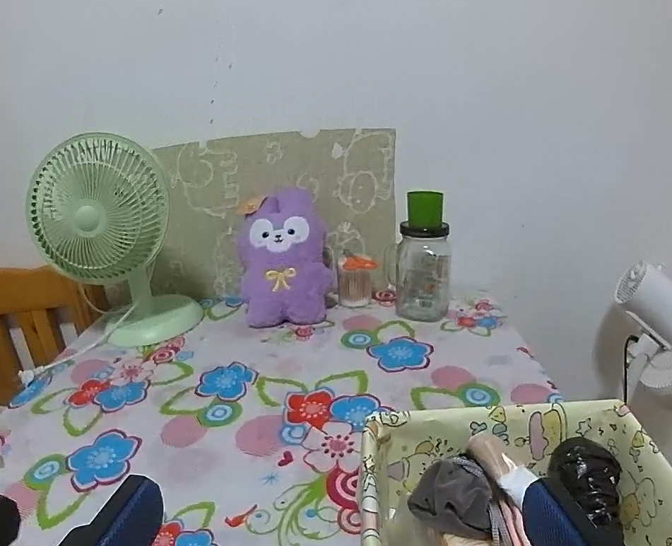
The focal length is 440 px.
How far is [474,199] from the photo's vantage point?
2.399 ft

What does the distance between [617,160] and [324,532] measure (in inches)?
31.57

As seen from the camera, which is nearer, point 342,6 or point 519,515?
point 519,515

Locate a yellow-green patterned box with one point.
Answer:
[529,544]

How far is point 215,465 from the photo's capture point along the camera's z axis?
1.189 ft

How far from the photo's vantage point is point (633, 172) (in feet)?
2.282

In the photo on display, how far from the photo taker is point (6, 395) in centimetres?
82.4

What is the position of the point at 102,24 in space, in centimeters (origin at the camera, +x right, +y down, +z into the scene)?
(-42.1, -48.4, 62.8)

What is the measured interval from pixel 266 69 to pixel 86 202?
14.21 inches

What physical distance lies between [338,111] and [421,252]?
27.9cm

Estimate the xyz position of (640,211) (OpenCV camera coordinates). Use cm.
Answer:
(60.3, -15.3, 71.7)

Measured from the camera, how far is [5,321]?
2.583 feet

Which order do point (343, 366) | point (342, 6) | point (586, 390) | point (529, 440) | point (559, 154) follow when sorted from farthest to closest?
point (586, 390), point (559, 154), point (342, 6), point (343, 366), point (529, 440)

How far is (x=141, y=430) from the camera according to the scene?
414 mm

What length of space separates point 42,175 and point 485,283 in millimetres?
746

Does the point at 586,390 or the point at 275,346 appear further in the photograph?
the point at 586,390

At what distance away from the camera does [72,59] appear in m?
0.646

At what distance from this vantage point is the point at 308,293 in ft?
2.114
